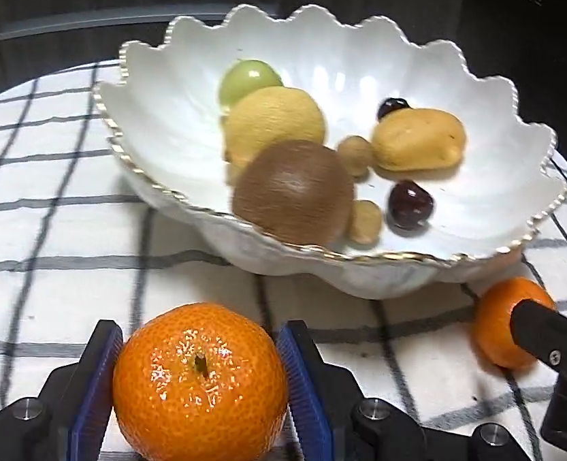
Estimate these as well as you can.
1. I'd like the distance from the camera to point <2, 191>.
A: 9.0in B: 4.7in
A
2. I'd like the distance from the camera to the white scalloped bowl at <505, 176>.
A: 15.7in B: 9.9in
B
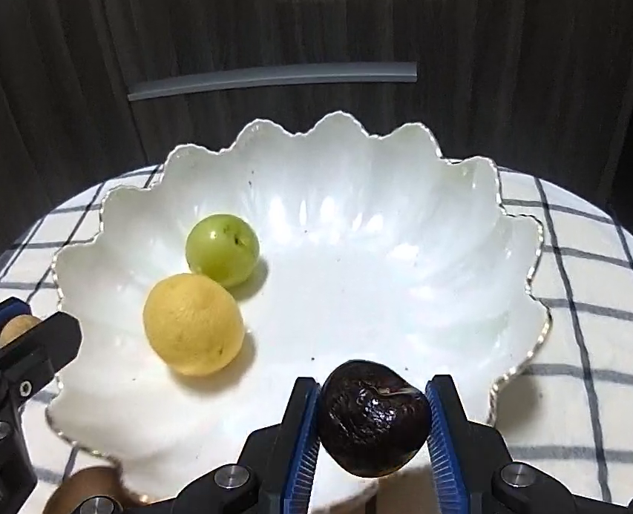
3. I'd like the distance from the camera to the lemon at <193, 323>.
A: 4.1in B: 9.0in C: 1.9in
B
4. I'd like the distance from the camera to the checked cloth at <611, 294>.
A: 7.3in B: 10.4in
B
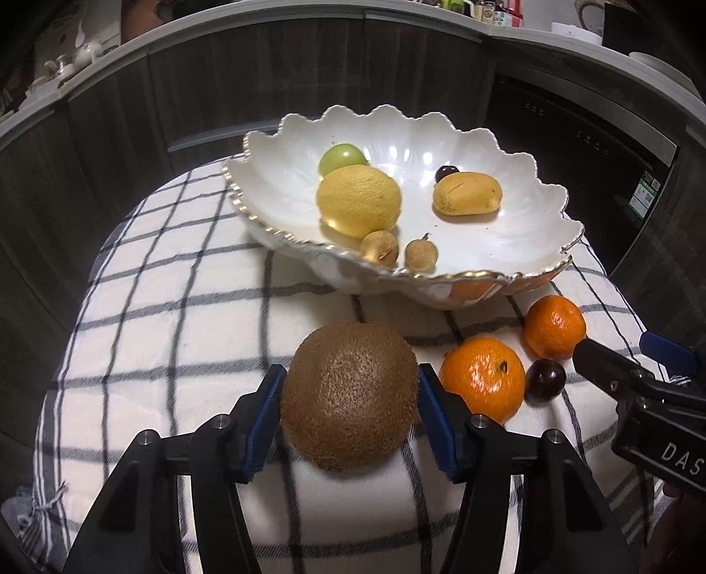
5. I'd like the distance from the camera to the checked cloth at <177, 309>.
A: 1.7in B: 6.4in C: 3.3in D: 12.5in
B
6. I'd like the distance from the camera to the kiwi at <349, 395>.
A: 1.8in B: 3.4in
B
